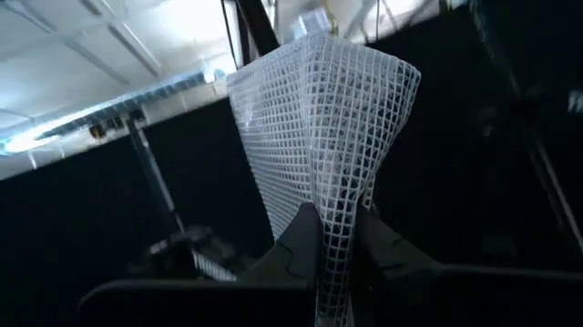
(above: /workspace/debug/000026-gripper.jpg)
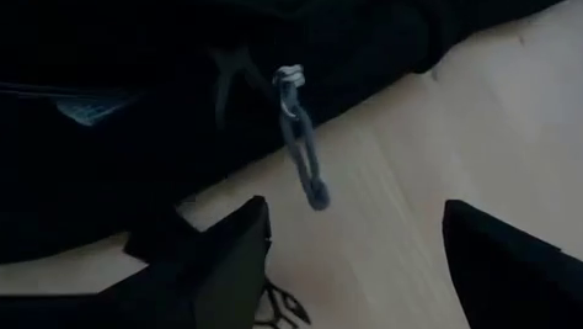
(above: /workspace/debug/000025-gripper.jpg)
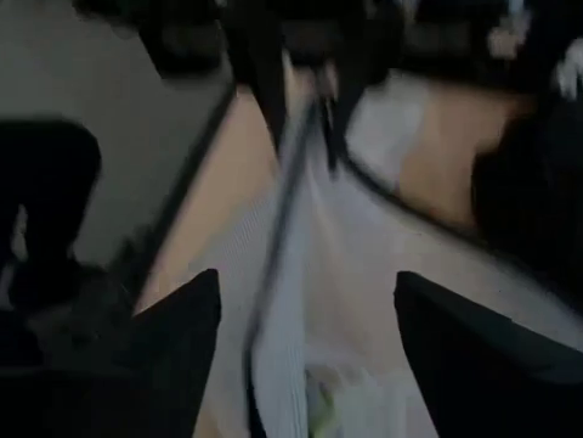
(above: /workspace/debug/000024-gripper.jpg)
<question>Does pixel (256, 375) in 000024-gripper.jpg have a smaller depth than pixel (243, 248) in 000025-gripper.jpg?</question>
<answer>no</answer>
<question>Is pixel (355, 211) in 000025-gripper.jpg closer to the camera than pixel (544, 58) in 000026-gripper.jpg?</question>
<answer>yes</answer>
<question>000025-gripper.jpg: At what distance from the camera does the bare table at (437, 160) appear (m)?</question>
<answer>roughly 0.223 m</answer>
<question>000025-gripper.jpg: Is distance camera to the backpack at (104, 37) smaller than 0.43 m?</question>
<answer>yes</answer>
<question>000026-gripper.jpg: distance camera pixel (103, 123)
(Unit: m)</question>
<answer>roughly 3.720 m</answer>
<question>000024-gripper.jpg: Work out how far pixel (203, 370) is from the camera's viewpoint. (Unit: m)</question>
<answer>roughly 0.088 m</answer>
